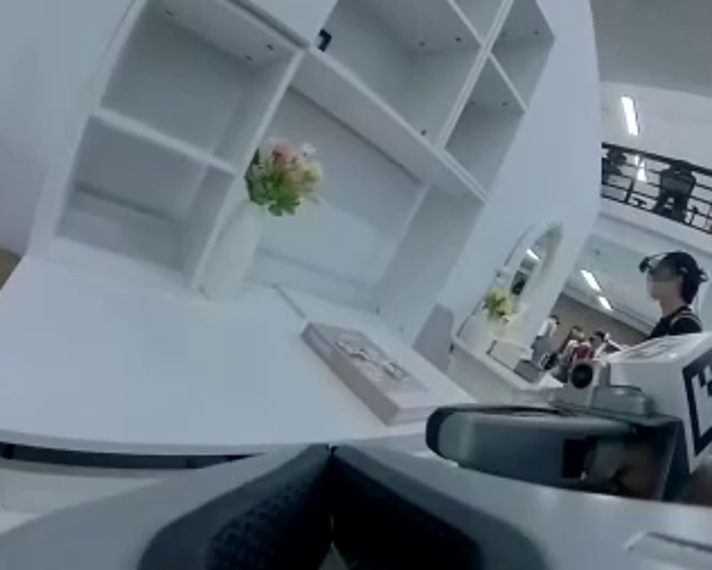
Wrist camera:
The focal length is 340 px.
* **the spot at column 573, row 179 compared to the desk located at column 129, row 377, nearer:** the desk located at column 129, row 377
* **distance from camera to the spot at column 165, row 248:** 0.740 m
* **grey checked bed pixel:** not visible
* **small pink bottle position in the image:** no small pink bottle in view
